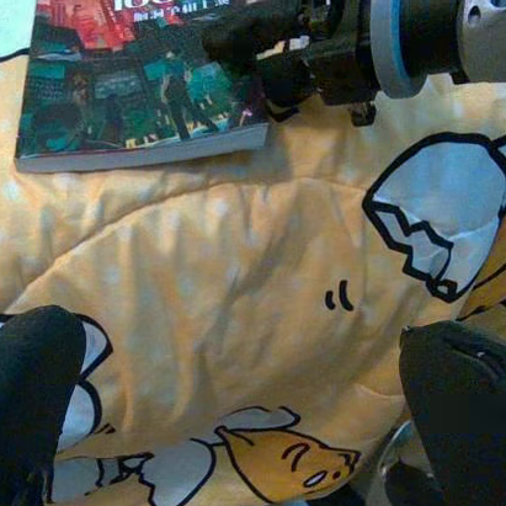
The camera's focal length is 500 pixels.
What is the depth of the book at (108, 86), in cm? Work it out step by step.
Physical size: about 14.1 cm
Endpoints: (25, 86), (260, 86)
Size in pixels = 260 - 25 = 235 px
Distance from the camera = focal length * physical size / size in pixels = 500 * 14.1 / 235 = 30.0 cm
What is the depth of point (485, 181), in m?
0.329
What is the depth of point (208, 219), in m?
0.297
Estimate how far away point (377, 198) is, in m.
0.318
